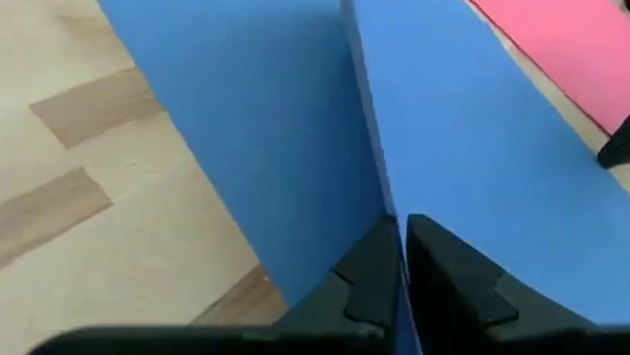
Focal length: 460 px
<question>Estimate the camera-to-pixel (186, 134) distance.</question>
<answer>0.170 meters.</answer>
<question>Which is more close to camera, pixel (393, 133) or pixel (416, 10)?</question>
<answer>Pixel (393, 133).</answer>
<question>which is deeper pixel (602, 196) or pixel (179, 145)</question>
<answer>Pixel (602, 196).</answer>
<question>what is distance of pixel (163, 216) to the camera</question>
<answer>0.152 meters.</answer>
